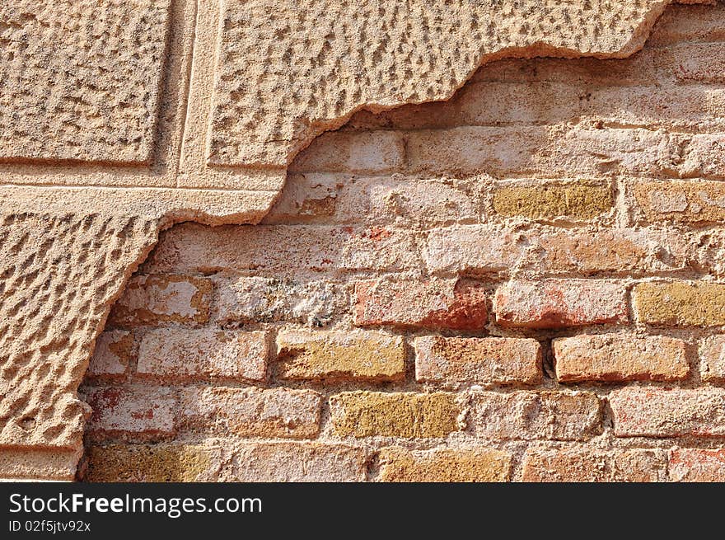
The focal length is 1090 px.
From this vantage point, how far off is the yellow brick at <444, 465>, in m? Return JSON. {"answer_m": 2.02}
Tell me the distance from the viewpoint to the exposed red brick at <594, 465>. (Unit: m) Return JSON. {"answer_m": 2.02}
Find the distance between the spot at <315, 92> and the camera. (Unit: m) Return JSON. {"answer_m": 2.22}
